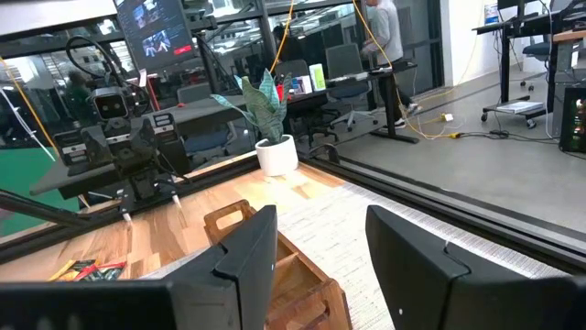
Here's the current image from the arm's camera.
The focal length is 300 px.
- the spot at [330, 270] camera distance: 365mm
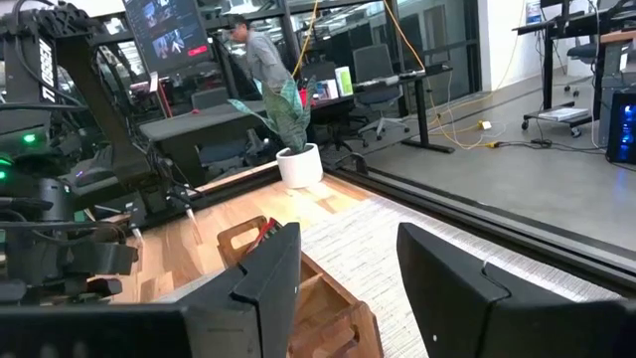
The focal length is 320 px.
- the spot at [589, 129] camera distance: 2834mm
